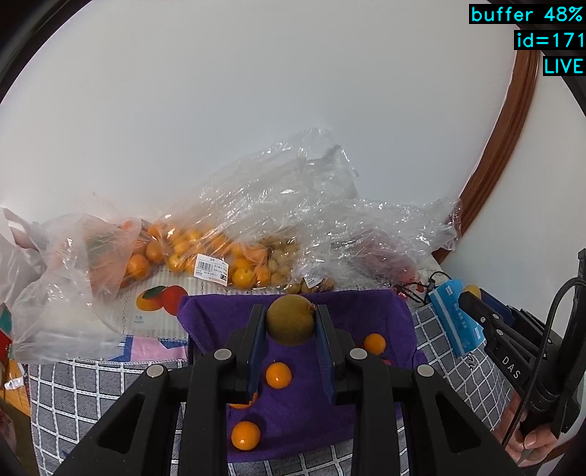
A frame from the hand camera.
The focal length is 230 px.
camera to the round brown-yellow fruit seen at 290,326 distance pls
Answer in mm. 111
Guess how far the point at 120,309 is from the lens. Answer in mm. 252
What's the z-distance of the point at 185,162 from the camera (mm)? 294
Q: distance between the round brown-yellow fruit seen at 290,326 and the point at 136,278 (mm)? 294
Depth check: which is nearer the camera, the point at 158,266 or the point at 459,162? point at 158,266
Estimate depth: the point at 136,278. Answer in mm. 288
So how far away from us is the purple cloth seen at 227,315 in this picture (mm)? 283
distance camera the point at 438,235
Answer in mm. 242
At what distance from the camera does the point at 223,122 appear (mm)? 267
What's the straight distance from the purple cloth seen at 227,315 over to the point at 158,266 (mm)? 152
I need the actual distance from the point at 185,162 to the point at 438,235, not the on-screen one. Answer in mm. 369
